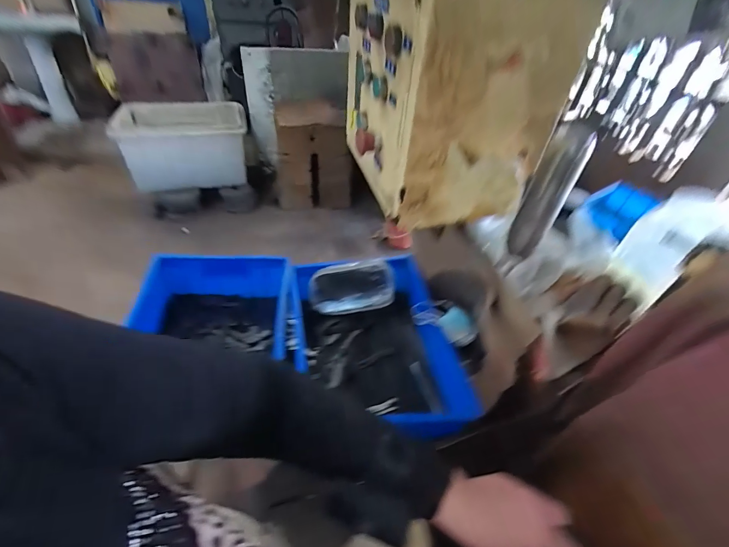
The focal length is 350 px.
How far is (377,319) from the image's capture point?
81.8 centimetres

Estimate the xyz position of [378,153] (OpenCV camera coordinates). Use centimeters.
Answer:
(2.0, -17.6, 51.9)

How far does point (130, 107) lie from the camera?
1.971 metres

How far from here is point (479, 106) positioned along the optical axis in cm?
40.3

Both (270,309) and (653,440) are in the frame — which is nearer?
(653,440)

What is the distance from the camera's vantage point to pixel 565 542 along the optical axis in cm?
35.8

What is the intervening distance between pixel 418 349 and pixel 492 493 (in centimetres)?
41.6

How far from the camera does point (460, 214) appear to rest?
20.25 inches

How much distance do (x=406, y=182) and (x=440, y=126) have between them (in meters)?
0.084

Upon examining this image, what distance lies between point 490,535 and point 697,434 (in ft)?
0.785

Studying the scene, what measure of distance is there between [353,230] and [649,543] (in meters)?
1.897

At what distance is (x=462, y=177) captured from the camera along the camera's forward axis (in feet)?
1.521

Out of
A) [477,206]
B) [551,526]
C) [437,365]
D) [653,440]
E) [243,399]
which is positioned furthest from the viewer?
[437,365]

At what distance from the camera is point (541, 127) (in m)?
0.449

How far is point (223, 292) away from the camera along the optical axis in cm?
89.2

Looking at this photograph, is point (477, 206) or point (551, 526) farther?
point (477, 206)

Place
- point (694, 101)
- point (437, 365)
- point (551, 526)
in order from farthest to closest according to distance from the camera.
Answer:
point (694, 101) > point (437, 365) > point (551, 526)

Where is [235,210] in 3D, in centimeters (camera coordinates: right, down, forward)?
(-78.8, -38.7, 217.6)

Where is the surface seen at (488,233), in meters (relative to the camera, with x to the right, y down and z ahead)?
(0.199, -0.065, 0.572)

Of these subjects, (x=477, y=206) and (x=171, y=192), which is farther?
(x=171, y=192)

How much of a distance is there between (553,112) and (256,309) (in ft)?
2.375

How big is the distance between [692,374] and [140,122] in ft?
8.156

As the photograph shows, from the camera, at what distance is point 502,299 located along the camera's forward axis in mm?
535
